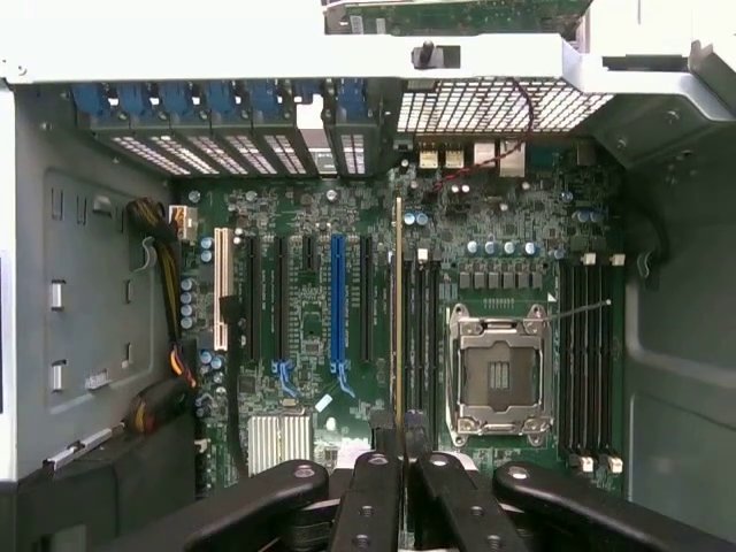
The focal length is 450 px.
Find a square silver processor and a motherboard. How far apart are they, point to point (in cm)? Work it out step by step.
Square silver processor: at (499, 359), depth ≈ 32.3 cm
Motherboard: at (458, 299), depth ≈ 32.6 cm
Gap in the image plane ≈ 5.2 cm
Depth gap = 32.6 - 32.3 = 0.3 cm
Total distance = √(gap in the image plane² + depth gap²) = √(5.2² + 0.3²) = 5.2 cm
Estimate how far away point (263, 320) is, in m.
0.328
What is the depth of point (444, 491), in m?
0.093
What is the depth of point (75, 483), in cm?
20.1
